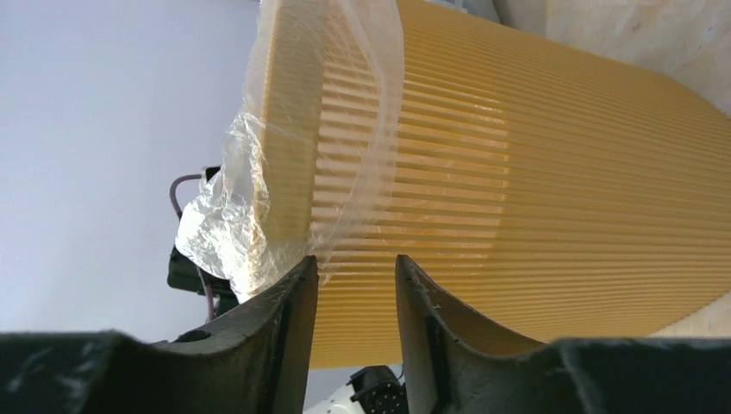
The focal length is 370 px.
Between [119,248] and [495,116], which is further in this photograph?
[119,248]

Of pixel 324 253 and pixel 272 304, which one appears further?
pixel 324 253

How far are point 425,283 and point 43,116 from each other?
0.94 metres

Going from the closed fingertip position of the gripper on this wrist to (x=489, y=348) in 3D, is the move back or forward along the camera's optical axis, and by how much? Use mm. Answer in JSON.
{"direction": "back", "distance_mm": 84}

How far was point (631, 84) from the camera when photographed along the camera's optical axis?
225 millimetres

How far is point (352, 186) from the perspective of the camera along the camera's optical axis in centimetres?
14.4

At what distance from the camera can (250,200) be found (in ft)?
0.44

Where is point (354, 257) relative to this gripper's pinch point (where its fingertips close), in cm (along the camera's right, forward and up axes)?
(-0.1, 0.4, 0.1)

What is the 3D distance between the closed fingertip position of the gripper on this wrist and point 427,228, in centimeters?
3.4

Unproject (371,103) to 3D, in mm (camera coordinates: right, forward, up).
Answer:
(2, 149, 43)

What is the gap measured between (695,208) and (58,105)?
0.99m

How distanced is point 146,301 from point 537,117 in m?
0.86

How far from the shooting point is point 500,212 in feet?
0.56

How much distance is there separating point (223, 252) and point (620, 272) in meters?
0.21

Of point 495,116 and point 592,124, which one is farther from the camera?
point 592,124

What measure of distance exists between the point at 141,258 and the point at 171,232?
81 mm

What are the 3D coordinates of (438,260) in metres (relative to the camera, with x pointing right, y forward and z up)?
(0.032, 0.166, -0.022)

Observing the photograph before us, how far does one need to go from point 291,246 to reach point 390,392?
0.51 metres

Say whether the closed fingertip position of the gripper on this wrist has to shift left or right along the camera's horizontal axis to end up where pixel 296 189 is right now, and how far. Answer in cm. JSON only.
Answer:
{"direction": "left", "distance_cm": 2.1}

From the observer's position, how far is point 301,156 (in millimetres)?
133

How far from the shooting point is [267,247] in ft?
0.45

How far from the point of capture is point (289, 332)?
9.0 centimetres

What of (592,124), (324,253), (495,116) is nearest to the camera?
(324,253)

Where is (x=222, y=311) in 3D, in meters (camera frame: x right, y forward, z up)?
(-0.193, 0.500, -0.137)

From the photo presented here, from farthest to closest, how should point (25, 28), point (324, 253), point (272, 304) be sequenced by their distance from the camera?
1. point (25, 28)
2. point (324, 253)
3. point (272, 304)

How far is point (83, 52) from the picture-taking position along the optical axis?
0.75 meters

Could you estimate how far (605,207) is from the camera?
0.19m
